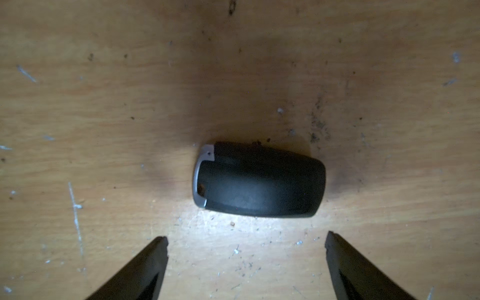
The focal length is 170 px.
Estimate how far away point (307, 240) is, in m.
0.121
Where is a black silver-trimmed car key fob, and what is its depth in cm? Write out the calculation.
Location: (255, 180)
Edges: (193, 173), (324, 188)
Size in the image = sqrt((324 - 193)^2 + (188 - 173)^2) = 132 px
Physical size ≈ 7.3 cm
Distance from the camera = focal length * physical size / size in the image = 170 * 7.3 / 132 = 9.4 cm
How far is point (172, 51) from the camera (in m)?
0.089
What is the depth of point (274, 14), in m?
0.084
